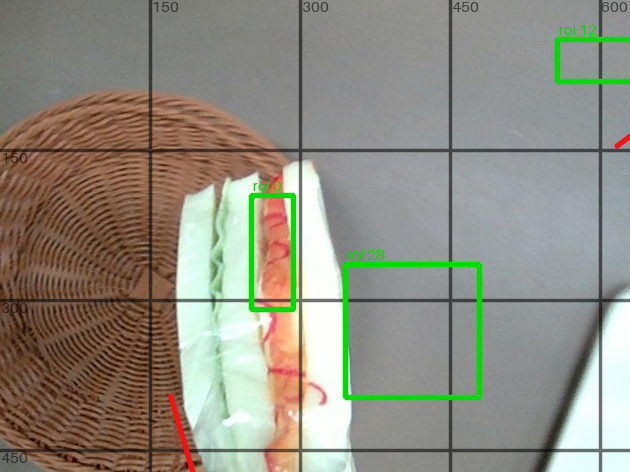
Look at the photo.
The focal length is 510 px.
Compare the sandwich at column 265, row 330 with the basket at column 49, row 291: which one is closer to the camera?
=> the sandwich
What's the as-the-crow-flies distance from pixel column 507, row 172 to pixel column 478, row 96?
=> 2.6 in
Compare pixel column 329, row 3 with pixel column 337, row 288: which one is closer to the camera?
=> pixel column 337, row 288
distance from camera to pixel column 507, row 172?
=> 16.5 in
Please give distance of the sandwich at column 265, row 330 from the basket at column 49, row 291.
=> 12.7 in
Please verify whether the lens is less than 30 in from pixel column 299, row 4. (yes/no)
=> yes
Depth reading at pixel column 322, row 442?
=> 5.3 in
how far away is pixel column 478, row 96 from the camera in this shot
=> 16.3 in
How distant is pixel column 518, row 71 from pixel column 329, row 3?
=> 6.4 in
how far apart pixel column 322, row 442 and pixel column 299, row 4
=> 14.4 in
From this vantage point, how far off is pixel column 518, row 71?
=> 16.3 in
